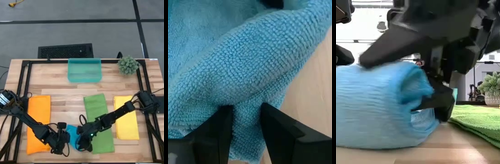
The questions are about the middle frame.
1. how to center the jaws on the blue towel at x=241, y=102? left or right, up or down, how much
left 0.3 centimetres, up 1.2 centimetres
